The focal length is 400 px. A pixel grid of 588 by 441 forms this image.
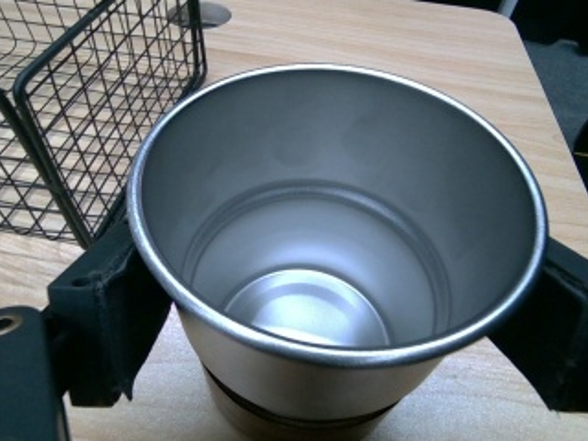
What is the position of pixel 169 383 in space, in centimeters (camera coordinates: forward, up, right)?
(12.9, -5.3, -4.1)

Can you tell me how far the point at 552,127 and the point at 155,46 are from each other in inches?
10.18

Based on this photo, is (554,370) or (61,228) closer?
(554,370)

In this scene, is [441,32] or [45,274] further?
[441,32]

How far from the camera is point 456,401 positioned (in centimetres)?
13.2

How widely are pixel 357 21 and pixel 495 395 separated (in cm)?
28.1

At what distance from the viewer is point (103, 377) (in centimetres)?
6.8

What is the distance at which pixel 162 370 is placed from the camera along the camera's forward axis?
131mm

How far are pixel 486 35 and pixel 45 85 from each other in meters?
0.314

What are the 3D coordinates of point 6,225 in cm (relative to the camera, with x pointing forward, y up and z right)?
(16.4, -0.2, -12.2)

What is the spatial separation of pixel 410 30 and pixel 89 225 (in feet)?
0.897

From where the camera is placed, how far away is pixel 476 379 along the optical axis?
0.451 feet

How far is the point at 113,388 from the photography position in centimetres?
6.9

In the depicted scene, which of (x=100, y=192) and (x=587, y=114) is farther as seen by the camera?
(x=587, y=114)

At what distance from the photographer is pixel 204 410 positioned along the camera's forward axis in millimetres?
124

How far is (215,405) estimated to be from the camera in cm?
12.5

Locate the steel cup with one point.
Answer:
[335,248]

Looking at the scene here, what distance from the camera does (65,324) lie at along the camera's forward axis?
2.56 inches
